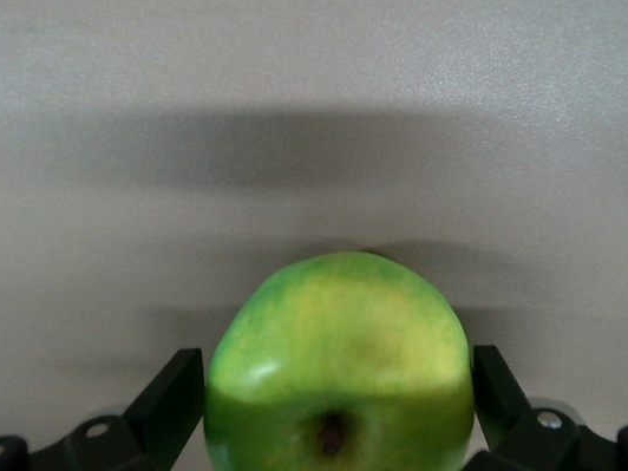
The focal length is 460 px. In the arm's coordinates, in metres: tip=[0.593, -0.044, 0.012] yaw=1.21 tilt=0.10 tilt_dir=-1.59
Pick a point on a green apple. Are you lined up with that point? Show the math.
Green apple: pixel (340, 370)
Going straight down, the gripper lands at: (338, 355)
Offset right in the image ~ 0.009 m
Offset up in the image ~ 0.022 m (measured in the arm's xy plane; from this camera angle, the point appears below the landing spot)
Image right, in the arm's axes = (cos(yaw), sin(yaw)) = (cos(1.21), sin(1.21)) = (0.353, 0.936)
Image up, in the arm's axes = (-sin(yaw), cos(yaw)) = (-0.936, 0.353)
Move = offset right * image right + offset up * image up = 0.009 * (0.353, 0.936) + 0.022 * (-0.936, 0.353) = (-0.017, 0.016) m
Target = tip + move = (0.593, -0.044) + (-0.017, 0.016) = (0.576, -0.028) m
Distance to move = sqrt((-0.017)**2 + 0.016**2) = 0.023 m
Lined up (within 0.02 m)? 0.023 >= 0.02, so no
